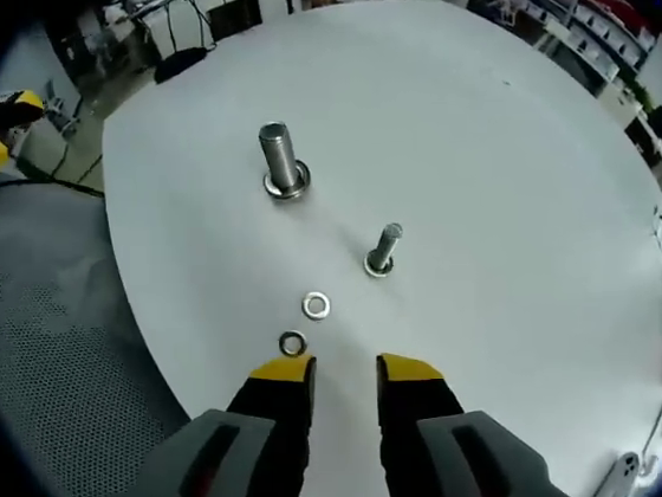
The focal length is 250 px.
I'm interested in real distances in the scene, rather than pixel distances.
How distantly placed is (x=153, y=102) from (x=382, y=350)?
1.543 feet

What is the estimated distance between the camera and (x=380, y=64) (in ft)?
0.910

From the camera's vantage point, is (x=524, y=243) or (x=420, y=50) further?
(x=420, y=50)

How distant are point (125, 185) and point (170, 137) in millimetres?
81

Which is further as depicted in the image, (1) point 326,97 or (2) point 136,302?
(1) point 326,97

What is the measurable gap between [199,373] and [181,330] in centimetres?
3.6

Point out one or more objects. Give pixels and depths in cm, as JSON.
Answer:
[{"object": "dark washer", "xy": [292, 343], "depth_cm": 15.8}, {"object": "bright washer", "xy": [317, 307], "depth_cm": 16.7}]

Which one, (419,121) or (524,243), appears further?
(419,121)

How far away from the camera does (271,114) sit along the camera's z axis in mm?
239

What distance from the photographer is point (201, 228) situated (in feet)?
0.627

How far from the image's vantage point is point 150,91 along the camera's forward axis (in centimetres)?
30.1

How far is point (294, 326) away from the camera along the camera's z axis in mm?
163

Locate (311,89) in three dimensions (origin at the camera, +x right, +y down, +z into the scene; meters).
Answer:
(-0.024, -0.189, 0.254)

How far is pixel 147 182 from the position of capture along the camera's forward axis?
8.47 inches

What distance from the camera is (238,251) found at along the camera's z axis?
183 millimetres

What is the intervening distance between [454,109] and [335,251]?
231 millimetres

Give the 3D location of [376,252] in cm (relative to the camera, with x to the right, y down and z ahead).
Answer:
(2.8, 0.3, 15.1)

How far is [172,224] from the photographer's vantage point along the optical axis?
194mm
